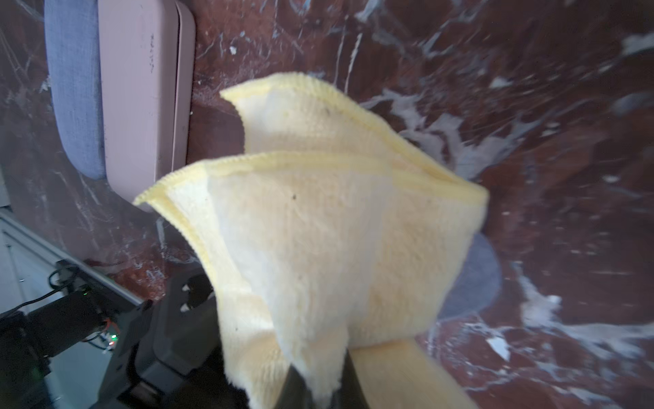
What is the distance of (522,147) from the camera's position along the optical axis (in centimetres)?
12.1

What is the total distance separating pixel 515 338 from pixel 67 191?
516 mm

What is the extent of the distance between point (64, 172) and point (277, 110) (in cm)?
40.4

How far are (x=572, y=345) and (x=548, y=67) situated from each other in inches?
5.73

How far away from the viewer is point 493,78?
0.391ft

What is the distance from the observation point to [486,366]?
6.16 inches

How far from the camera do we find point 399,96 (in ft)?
0.450

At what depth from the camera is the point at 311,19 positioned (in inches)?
5.72

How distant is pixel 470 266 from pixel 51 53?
36.1cm

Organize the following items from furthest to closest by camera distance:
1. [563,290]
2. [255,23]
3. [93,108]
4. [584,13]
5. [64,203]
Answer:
1. [64,203]
2. [93,108]
3. [255,23]
4. [563,290]
5. [584,13]

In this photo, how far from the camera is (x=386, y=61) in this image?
0.135m

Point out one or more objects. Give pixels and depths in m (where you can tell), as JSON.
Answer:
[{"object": "cloth", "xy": [318, 219]}, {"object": "case", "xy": [478, 279], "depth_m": 0.145}]

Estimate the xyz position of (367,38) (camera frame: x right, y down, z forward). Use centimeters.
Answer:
(2.8, -9.2, 13.6)

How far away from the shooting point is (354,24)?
0.449ft

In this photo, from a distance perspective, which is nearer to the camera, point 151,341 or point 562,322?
point 151,341

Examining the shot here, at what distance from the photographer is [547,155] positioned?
0.388ft

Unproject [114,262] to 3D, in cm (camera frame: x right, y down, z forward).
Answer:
(-28.3, 7.3, 31.7)
